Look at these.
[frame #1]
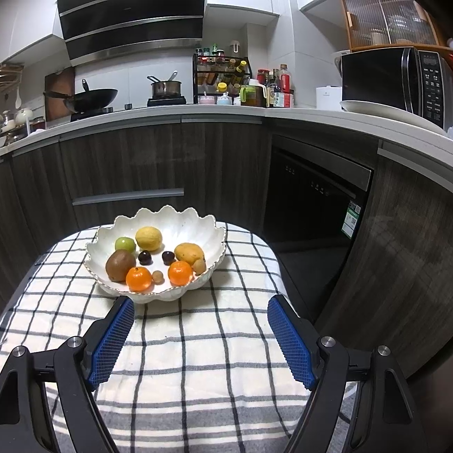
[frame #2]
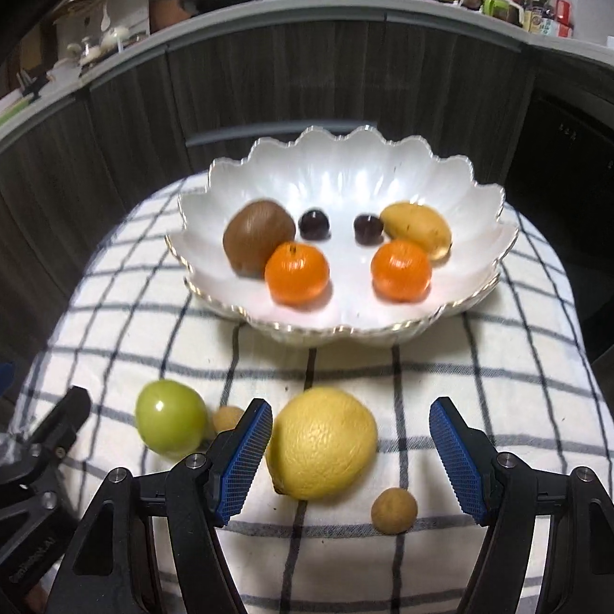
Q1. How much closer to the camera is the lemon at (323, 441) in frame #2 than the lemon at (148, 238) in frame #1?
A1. 32.8 cm

